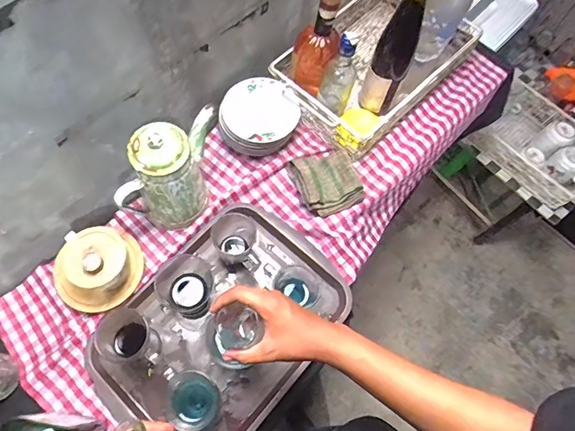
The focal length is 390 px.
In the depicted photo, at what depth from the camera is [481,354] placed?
1497mm

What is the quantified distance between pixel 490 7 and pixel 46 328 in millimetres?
1602

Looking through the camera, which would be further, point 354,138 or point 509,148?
point 509,148

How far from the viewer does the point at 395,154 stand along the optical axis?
0.835 metres

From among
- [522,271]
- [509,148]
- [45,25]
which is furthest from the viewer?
[522,271]

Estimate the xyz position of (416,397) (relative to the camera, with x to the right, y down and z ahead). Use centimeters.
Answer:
(13.3, 19.0, 42.2)

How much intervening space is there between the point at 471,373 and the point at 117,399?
1289 mm

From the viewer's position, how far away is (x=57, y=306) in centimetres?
66.2

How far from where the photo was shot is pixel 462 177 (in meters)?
1.723

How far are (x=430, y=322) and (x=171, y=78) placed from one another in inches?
51.08

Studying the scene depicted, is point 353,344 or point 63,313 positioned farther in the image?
point 63,313

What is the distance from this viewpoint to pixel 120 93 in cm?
57.4

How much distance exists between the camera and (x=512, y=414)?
40.9 centimetres

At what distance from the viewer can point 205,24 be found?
2.039 feet

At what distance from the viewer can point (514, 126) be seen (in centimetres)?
136.7

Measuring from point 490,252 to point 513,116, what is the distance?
588 mm

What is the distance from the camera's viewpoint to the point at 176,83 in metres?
0.662

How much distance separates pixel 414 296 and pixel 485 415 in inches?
46.32

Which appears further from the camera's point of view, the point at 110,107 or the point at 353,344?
the point at 110,107

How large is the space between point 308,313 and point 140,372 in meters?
0.357

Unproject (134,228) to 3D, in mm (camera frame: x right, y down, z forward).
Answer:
(-301, 26, 742)

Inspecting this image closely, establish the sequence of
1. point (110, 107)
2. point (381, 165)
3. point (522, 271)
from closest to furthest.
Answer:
point (110, 107)
point (381, 165)
point (522, 271)

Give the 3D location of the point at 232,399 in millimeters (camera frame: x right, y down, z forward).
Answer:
(-93, 307, 641)
